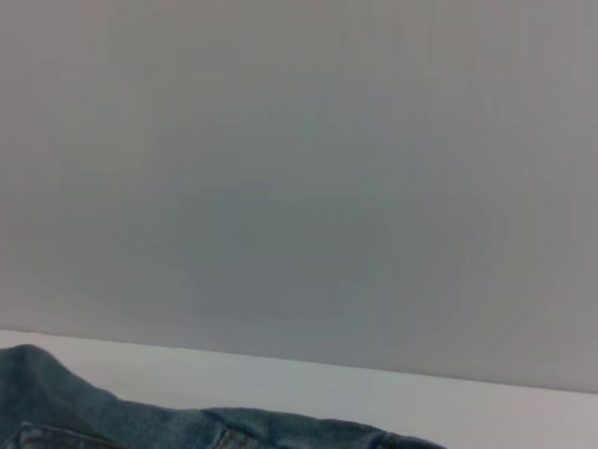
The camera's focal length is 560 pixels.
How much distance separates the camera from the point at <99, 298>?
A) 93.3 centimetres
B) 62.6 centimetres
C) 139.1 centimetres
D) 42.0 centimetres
D
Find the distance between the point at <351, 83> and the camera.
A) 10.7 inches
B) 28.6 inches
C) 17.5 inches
A
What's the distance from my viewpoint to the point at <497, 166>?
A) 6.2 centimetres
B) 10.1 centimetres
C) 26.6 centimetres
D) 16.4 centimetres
C
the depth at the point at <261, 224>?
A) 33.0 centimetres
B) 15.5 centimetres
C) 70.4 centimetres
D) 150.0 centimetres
A
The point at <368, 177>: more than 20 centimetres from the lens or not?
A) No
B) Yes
B
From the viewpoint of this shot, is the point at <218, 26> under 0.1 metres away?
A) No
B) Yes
A
